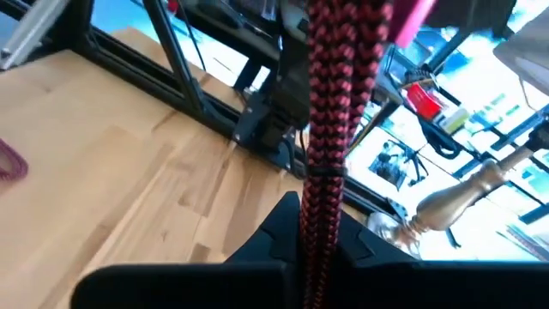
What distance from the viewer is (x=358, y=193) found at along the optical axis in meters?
0.61

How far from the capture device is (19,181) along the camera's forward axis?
0.920ft

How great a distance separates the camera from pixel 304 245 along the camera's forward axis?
0.07 m

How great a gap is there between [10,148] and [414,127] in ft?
11.22

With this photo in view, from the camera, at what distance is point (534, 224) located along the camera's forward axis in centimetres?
388.9

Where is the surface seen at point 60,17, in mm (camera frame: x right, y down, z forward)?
(-329, -205, 412)

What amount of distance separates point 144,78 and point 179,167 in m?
0.19

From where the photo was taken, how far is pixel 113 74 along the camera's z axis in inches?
18.41

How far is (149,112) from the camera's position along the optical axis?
45.2 cm

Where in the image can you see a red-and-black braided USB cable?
(336, 112)

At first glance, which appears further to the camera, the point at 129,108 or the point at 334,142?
the point at 129,108

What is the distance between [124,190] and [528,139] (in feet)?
1.75

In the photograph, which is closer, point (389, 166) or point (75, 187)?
point (75, 187)

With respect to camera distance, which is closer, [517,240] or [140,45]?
[140,45]

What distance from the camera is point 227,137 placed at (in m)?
0.52

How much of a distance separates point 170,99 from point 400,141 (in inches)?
121.50

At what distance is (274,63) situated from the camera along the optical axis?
31.95 inches

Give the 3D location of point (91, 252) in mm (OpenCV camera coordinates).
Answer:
(-187, 97, 272)
